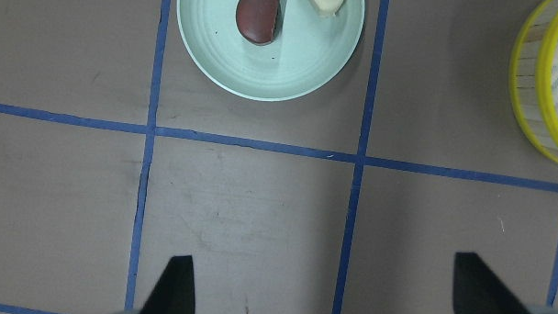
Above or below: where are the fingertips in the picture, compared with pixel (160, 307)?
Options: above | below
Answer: above
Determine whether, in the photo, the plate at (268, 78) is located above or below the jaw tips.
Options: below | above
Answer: above
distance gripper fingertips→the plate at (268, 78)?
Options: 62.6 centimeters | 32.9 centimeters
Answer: 32.9 centimeters
